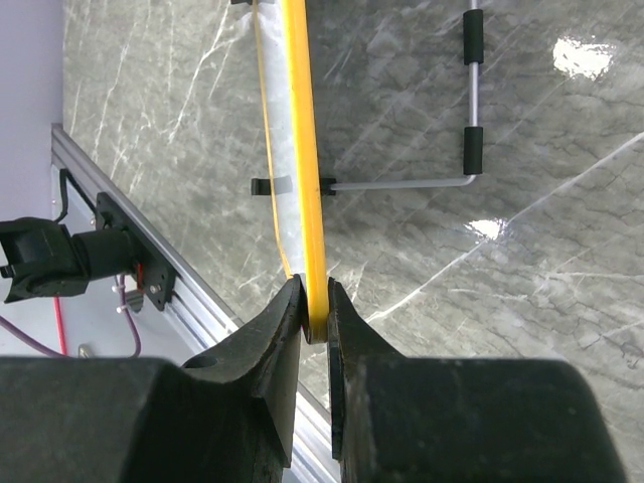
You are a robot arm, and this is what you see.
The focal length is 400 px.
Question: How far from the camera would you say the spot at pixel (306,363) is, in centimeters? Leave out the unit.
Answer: 35.5

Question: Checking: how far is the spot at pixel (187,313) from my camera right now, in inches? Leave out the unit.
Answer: 18.6

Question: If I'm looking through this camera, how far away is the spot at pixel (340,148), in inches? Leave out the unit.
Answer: 11.3

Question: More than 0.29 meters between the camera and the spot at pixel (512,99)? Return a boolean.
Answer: false

